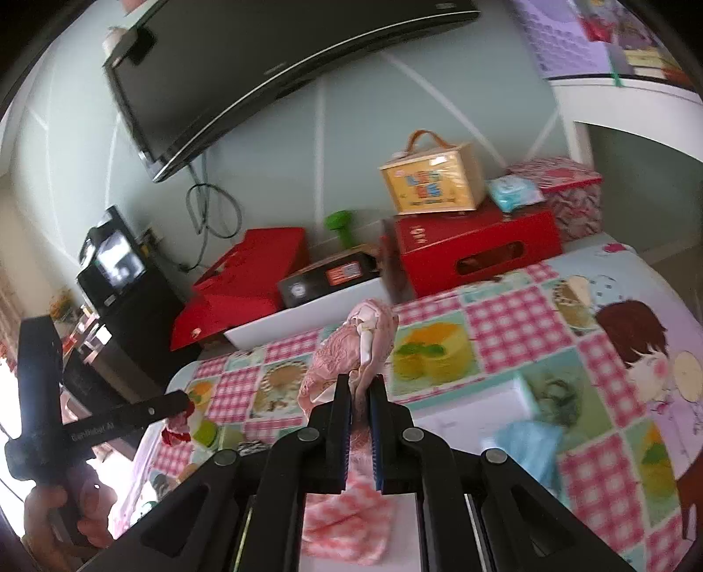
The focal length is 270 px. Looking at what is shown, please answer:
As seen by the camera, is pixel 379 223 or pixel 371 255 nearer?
pixel 371 255

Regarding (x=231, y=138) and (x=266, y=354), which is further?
(x=231, y=138)

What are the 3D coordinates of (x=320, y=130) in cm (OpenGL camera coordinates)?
(-9.3, 46.1, -57.9)

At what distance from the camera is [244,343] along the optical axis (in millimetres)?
614

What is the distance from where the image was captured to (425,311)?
406 mm

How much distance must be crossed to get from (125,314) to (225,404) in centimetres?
54.7

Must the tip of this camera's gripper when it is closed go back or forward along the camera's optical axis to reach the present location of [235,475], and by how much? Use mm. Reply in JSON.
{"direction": "back", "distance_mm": 72}

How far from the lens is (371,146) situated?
59.7 centimetres

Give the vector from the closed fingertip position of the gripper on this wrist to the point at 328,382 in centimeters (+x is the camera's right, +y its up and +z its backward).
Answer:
(-1.5, 0.0, -0.3)

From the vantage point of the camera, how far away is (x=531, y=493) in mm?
46

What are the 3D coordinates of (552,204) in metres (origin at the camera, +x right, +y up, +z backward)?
(0.417, 0.226, -0.432)

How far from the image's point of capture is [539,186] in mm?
422

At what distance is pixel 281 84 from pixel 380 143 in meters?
0.292

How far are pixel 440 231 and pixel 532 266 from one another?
0.654 feet

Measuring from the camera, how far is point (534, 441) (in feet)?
0.545

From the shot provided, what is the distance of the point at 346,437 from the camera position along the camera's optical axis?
80 mm

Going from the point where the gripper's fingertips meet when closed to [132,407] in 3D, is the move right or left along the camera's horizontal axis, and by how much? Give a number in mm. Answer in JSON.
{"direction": "left", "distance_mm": 158}

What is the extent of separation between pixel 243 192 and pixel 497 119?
74.1 cm

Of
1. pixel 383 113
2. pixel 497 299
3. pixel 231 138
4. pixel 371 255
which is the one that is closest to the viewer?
pixel 497 299

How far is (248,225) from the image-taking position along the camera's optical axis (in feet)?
2.505

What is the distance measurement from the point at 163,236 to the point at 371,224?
30.35 inches

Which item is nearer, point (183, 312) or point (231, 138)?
point (231, 138)

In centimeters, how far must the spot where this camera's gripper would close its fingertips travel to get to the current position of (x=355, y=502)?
14.7

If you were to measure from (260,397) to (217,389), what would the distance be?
0.142 meters

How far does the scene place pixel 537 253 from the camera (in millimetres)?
434

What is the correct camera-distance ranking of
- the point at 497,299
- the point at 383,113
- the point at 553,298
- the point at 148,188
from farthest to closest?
the point at 148,188, the point at 383,113, the point at 497,299, the point at 553,298

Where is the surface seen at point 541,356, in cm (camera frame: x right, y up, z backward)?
(21.6, -5.3, -26.0)
